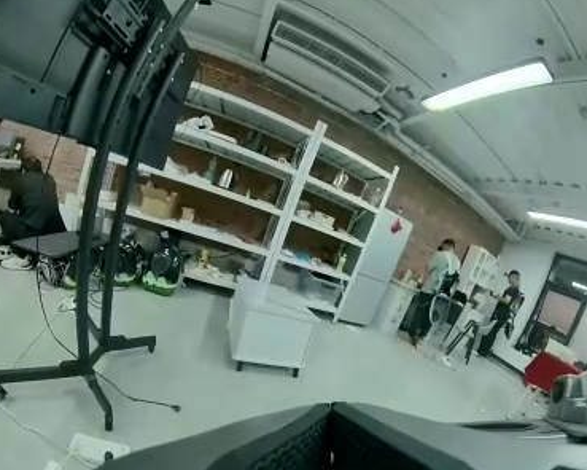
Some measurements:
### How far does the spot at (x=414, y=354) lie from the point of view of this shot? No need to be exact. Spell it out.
two hundred forty-eight centimetres

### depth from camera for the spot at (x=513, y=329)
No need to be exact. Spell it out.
two hundred ninety-four centimetres

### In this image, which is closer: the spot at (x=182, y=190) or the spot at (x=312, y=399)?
the spot at (x=312, y=399)

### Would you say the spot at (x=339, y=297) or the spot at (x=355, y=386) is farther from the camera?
the spot at (x=339, y=297)

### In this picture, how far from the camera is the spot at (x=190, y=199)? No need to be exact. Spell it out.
two hundred seventy-four centimetres

